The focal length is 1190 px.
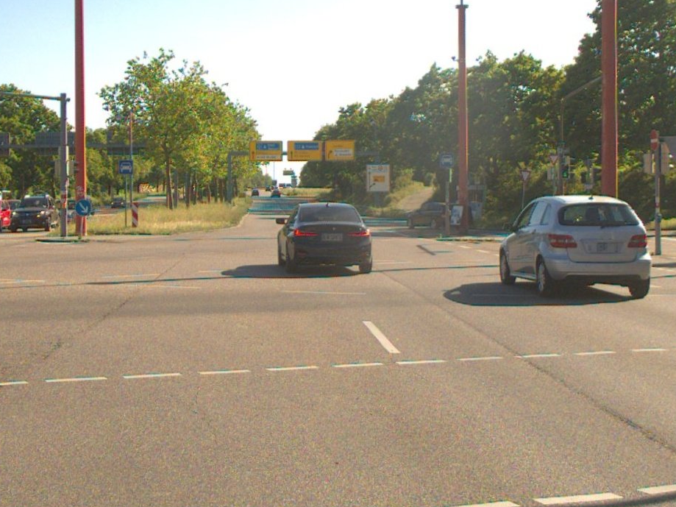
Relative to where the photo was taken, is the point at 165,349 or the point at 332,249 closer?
the point at 165,349

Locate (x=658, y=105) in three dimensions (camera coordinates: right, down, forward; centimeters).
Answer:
(1756, -776, 6620)

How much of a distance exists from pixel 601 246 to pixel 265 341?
310 inches

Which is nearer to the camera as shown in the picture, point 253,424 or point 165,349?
point 253,424

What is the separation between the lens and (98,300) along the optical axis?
18.0 metres

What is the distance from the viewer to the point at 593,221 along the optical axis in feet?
64.5

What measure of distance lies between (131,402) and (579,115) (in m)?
58.7

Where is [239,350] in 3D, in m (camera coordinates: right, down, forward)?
(-1.04, 0.97, 12.54)

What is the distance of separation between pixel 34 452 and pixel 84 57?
1628 inches

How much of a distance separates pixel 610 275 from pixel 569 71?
51.7 meters

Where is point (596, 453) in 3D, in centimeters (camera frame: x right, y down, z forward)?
(163, 120, 769)

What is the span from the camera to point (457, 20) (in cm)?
5513

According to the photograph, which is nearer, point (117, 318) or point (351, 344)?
point (351, 344)

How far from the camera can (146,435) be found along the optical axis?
8072 mm

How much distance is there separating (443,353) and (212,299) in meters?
6.47

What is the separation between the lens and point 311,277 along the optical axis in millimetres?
23651

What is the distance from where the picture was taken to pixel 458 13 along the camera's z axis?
55096 millimetres

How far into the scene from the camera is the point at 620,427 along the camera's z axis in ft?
28.1

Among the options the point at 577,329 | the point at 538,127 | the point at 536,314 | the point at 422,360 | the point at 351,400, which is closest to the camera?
the point at 351,400

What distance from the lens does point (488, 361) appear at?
11859 millimetres

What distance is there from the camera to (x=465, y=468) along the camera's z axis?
7.12 meters

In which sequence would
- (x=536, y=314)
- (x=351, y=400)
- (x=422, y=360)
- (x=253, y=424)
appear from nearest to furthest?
(x=253, y=424)
(x=351, y=400)
(x=422, y=360)
(x=536, y=314)

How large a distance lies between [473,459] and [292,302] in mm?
10839
